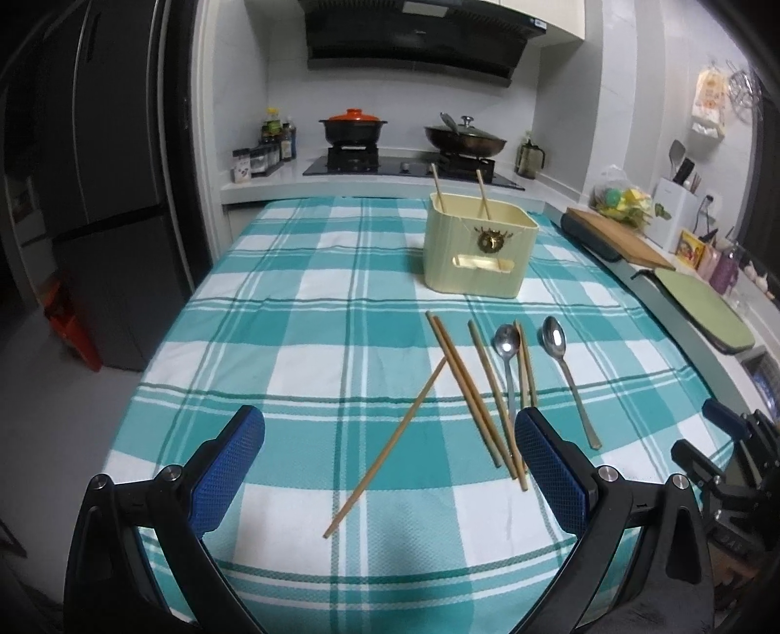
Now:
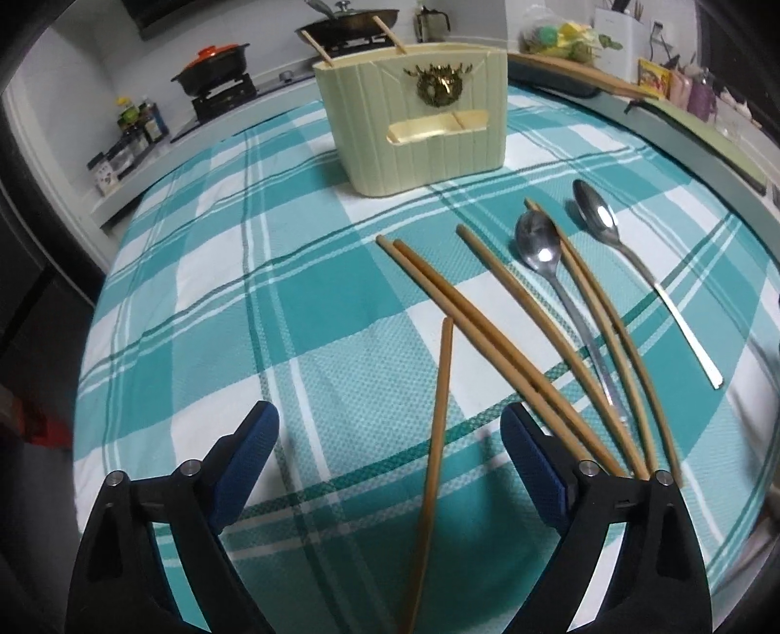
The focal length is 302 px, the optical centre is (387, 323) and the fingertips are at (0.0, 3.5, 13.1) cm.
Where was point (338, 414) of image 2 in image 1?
[380, 374]
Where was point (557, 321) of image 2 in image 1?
[498, 378]
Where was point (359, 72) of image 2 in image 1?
[452, 220]
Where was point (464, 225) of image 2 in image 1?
[473, 321]
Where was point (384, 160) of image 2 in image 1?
[447, 272]
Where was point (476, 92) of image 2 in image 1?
[510, 250]
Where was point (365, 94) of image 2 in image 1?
[450, 233]
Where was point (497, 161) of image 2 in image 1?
[511, 294]
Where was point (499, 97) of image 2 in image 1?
[523, 257]
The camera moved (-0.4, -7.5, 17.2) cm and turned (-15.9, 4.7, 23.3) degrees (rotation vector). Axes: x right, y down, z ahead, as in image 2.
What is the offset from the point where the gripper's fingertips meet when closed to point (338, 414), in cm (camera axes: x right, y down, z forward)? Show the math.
Same point in image 1: (380, 374)
Lens distortion: small
Corrected for the turn = (380, 374) rotated by (15.9, -4.7, -23.3) degrees = (360, 295)
Shift in y = 295 - 414 = -119 px
Pixels from centre = 295 - 323 = -28 px
Depth = (focal length · move down - pixels from centre · move ahead) / shift = (302 · (-7.5) - (-28) · 17.2) / (-119) = (-2265 - (-481.6)) / (-119) = -1783.4 / (-119) = 15.0 cm
Right of the camera ≈ -2.5 cm
Down from the camera ≈ 4.7 cm
From the fingertips = (right, down, depth) - fingertips = (-2.5, 4.7, 15.0) - (0.0, 3.5, 13.1) = (-2.5, 1.2, 1.9) cm
Between the fingers? no
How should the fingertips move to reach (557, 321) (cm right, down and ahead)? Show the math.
Same point in image 1: (498, 378)
Lens distortion: too large to triangulate
Depth by eye ≈ 15.6 cm
Right of the camera ≈ 10.0 cm
Down from the camera ≈ -0.1 cm
From the fingertips = (right, down, depth) - fingertips = (10.0, -0.1, 15.6) - (0.0, 3.5, 13.1) = (10.0, -3.6, 2.5) cm
Between the fingers? no
